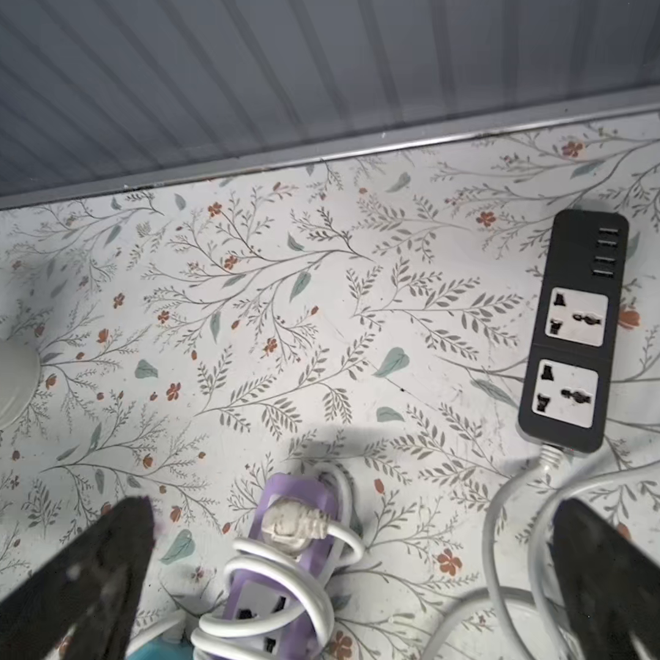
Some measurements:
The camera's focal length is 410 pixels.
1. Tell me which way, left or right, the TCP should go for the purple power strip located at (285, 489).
left
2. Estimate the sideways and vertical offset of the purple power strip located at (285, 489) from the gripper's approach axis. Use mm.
51 to the left / 160 down
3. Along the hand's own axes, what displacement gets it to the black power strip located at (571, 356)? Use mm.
140 to the right / 71 down / 161 forward
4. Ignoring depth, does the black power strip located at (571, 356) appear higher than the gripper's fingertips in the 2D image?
yes
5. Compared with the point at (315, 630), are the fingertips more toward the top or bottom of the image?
top
